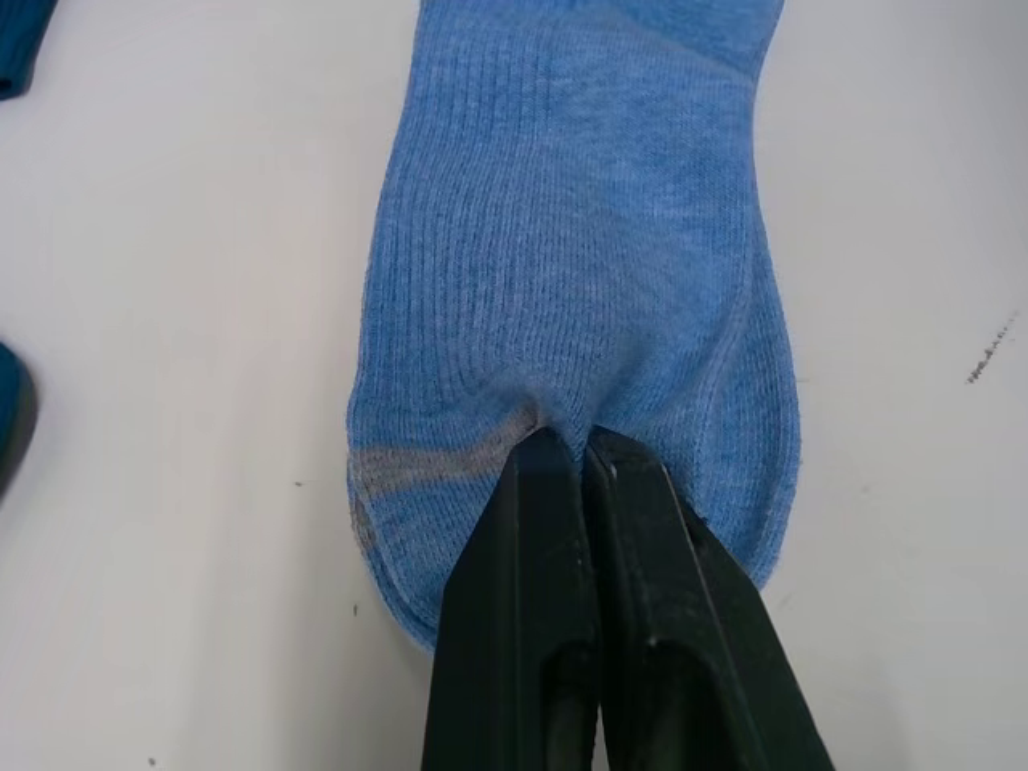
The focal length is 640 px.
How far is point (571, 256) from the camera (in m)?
0.11
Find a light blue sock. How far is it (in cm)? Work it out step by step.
Position in the image: (569, 273)
Edges: (363, 323), (783, 323)
Apparent size = 783 − 363 = 420 px
Physical size ≈ 7.7 cm
Depth = focal length × physical size / apparent size = 640 × 7.7 / 420 = 11.7 cm
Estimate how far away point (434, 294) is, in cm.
11.5
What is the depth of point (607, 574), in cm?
6.7
